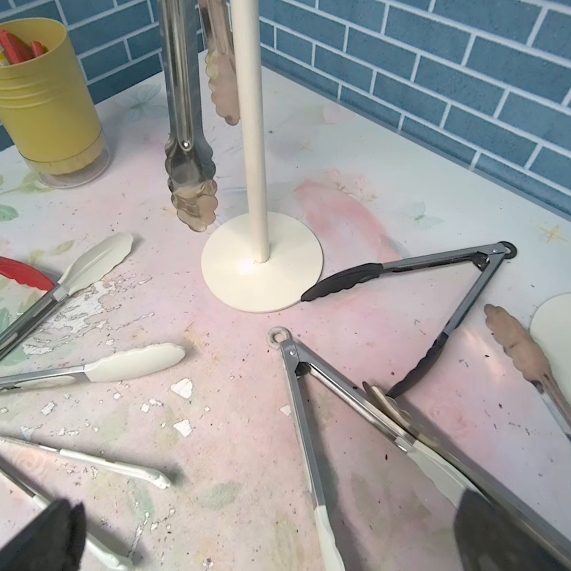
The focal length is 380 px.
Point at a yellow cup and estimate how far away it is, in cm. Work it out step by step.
Pixel: (36, 91)
Edges: (3, 125), (83, 76)
Span in the image = sqrt((83 - 3)**2 + (125 - 76)**2) = 94 px
True span ~ 11.0 cm
Distance = focal length * true span / span in the image = 380 * 11.0 / 94 = 44.5 cm
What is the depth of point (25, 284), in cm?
43.8
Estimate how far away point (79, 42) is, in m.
0.636
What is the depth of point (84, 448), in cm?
34.2
